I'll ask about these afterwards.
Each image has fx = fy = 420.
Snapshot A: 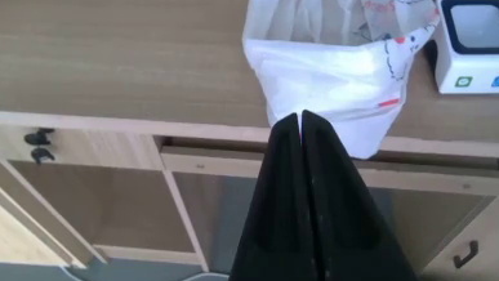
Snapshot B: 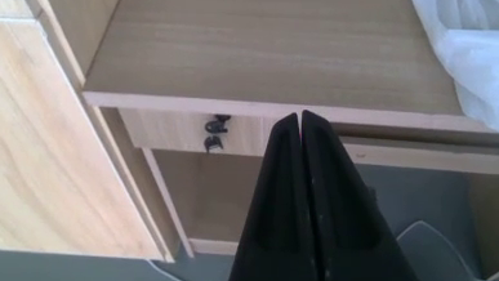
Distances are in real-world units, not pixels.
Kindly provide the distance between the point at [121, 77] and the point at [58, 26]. 3.4 in
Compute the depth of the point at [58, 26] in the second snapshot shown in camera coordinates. 16.4 in
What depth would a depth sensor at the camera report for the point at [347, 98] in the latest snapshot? 18.0 in
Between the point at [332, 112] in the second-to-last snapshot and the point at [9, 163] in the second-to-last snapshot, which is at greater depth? the point at [9, 163] in the second-to-last snapshot
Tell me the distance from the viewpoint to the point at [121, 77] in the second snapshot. 18.9 in
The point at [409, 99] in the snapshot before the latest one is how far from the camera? 17.8 in
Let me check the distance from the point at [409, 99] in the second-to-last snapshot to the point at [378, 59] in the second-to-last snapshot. 4.5 in
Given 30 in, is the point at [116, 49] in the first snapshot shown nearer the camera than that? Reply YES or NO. YES
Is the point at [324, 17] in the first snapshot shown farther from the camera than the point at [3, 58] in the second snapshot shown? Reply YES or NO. YES
